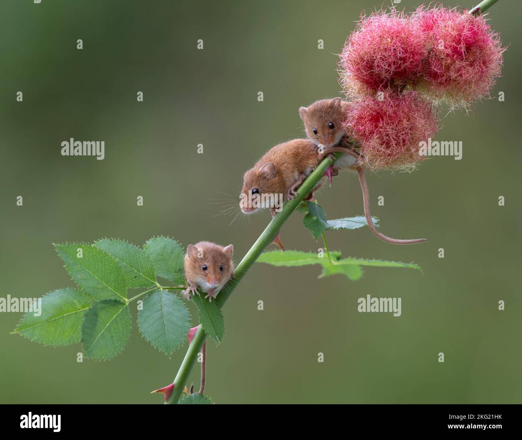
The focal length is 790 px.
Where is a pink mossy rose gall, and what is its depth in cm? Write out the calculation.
Pixel: (458, 56)
Opposite edges: (441, 5), (473, 102)
Apparent span = √((473 - 441)² + (102 - 5)²) = 102 px
Actual span ≈ 3.3 cm
Depth = focal length · actual span / apparent span = 790 · 3.3 / 102 = 25.6 cm
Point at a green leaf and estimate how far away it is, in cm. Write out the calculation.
Pixel: (326, 264)
Opposite edges: (259, 258), (422, 269)
Apparent span = √((422 - 259)² + (269 - 258)²) = 163 px
Actual span ≈ 6.3 cm
Depth = focal length · actual span / apparent span = 790 · 6.3 / 163 = 30.5 cm
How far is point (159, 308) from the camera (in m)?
0.240
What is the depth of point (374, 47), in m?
0.259
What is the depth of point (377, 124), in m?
0.257
